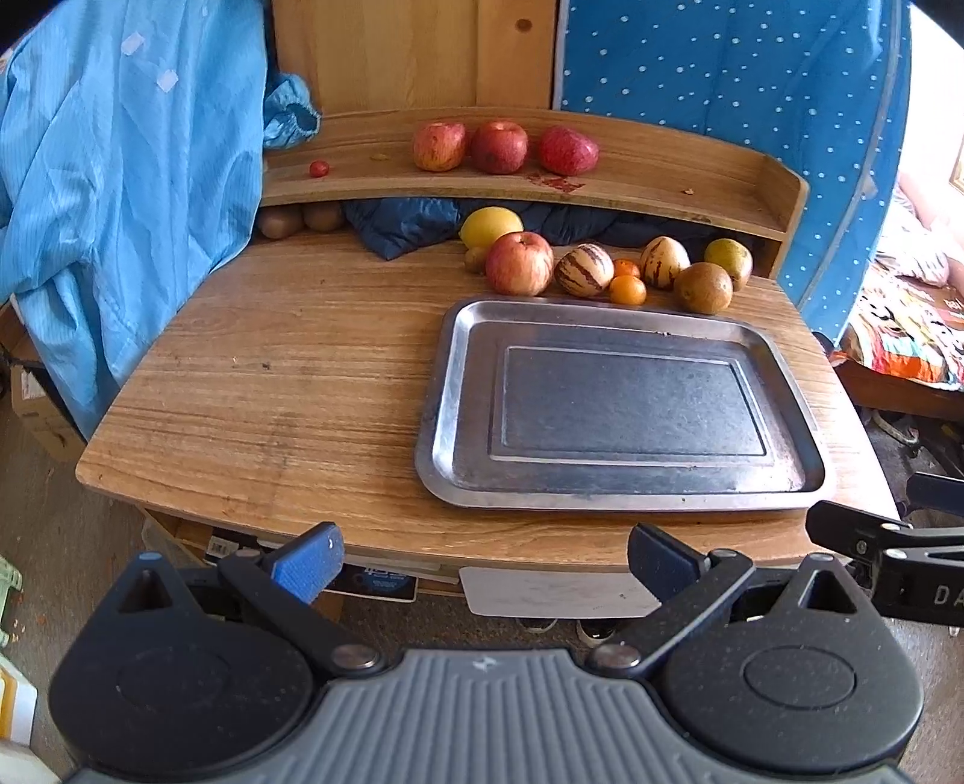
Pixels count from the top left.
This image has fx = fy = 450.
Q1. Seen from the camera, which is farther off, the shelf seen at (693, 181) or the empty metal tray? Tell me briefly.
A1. the shelf

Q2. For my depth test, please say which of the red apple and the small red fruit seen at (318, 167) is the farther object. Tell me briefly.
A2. I think the small red fruit.

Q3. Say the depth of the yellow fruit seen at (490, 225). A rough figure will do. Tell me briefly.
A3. It's about 0.41 metres away.

